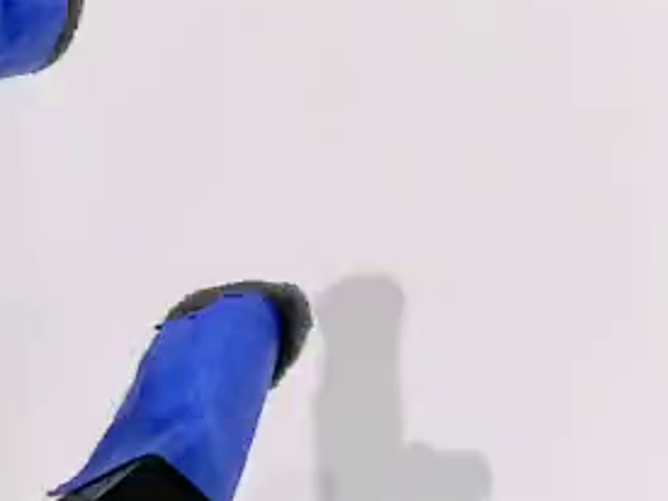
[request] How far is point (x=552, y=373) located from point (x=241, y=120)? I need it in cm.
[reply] about 7.1 centimetres
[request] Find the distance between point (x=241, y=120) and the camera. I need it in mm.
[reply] about 190 millimetres
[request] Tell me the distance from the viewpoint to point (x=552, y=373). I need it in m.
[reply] about 0.154 metres
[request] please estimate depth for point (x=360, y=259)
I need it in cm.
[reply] about 17.1 centimetres
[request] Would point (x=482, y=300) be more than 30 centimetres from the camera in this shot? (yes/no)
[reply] no
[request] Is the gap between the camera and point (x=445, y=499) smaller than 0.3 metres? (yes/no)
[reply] yes
